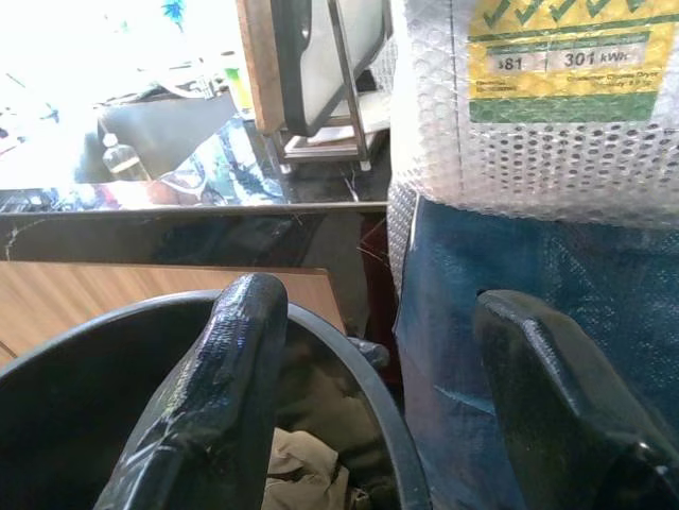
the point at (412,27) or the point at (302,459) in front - The point at (412,27).
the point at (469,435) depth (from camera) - 0.429 metres.
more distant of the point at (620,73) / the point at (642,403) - The point at (620,73).
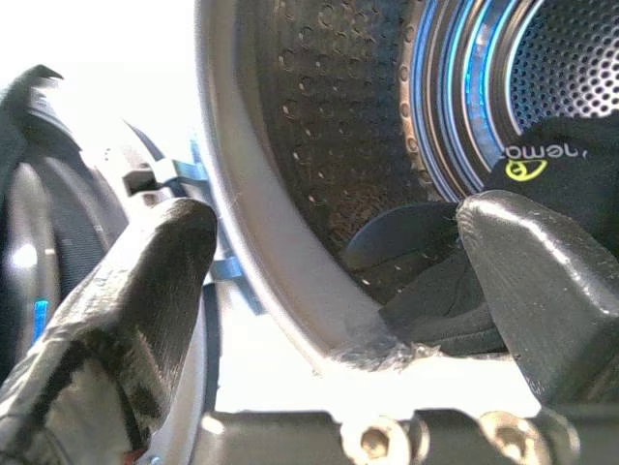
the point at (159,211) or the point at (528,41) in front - The point at (159,211).
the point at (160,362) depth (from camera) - 0.068 metres.
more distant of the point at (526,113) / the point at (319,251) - The point at (526,113).
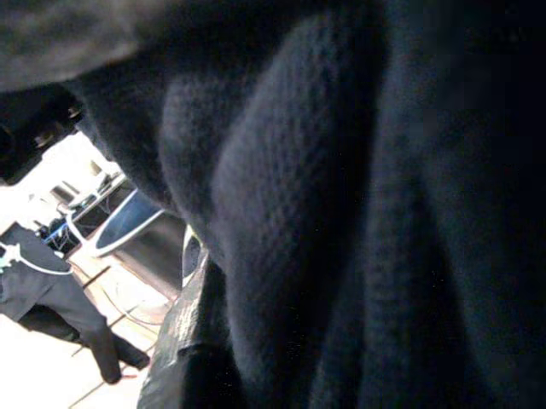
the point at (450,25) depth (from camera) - 0.046 metres.
